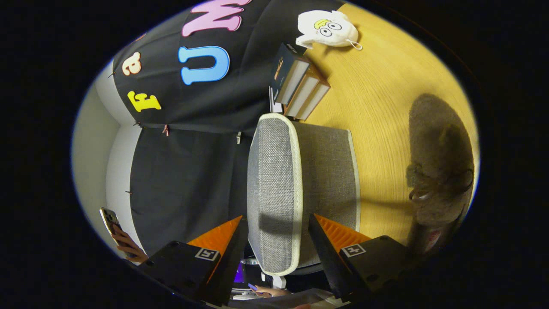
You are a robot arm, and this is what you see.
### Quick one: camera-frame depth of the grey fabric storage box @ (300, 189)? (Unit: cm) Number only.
13.7

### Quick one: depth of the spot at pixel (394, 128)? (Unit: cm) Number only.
15.4

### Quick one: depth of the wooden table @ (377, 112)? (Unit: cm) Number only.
18.4

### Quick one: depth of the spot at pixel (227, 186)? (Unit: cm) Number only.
98.3

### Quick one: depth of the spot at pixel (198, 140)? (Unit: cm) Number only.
103.1

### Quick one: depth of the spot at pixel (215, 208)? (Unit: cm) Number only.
91.9

